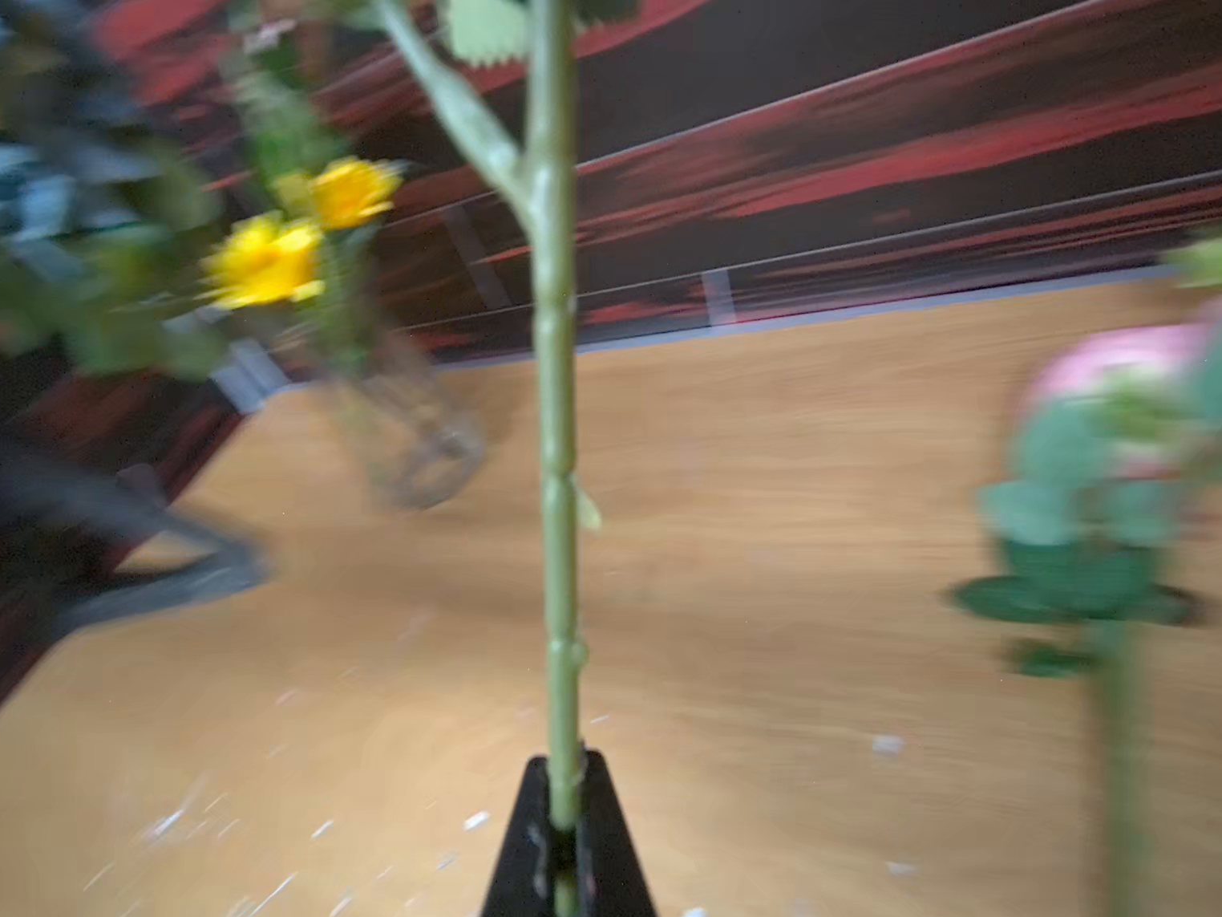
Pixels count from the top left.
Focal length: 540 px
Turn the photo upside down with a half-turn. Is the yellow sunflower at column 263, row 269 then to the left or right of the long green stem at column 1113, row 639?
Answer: right
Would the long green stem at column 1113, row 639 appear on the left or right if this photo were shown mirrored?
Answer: left
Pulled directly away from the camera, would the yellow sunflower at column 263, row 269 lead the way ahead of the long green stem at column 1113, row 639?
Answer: yes
